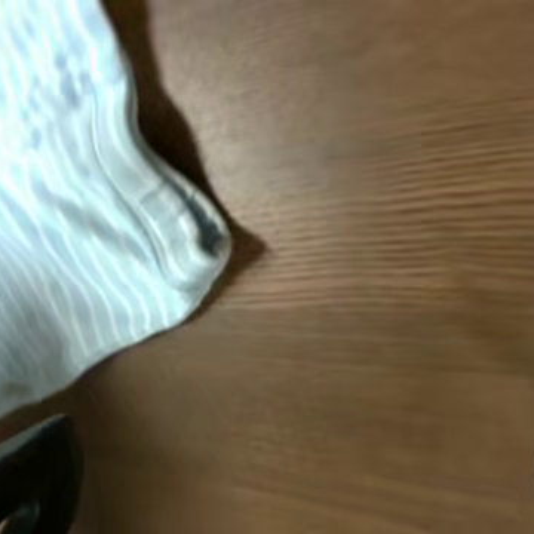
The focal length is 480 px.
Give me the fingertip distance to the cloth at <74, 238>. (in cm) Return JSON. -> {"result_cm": 16.8}
